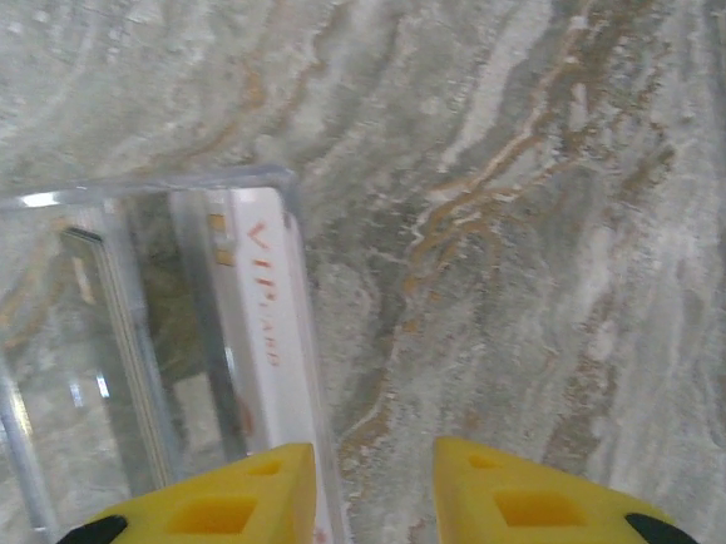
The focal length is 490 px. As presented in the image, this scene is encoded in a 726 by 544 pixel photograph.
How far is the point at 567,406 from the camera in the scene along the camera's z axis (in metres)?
0.201

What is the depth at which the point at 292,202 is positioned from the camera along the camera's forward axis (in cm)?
15.3

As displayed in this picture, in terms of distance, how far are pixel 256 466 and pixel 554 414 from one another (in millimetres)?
157

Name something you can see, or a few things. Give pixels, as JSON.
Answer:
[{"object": "clear stand", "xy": [128, 198]}]

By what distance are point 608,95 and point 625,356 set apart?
0.348ft

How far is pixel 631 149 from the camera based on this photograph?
185 millimetres

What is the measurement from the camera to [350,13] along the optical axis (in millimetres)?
147

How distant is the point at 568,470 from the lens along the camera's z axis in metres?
0.208

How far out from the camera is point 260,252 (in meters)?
0.095

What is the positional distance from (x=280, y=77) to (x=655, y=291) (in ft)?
0.559

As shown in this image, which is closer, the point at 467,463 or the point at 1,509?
the point at 467,463

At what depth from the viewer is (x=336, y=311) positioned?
16.4cm

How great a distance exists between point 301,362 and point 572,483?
52mm

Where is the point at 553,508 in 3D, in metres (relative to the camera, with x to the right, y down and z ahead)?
(0.027, 0.034, 0.070)

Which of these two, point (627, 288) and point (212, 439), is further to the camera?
point (627, 288)

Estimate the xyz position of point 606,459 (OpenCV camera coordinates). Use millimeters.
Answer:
(107, 83, 213)

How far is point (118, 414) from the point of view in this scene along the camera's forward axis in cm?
15.1

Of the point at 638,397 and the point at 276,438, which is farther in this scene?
the point at 638,397
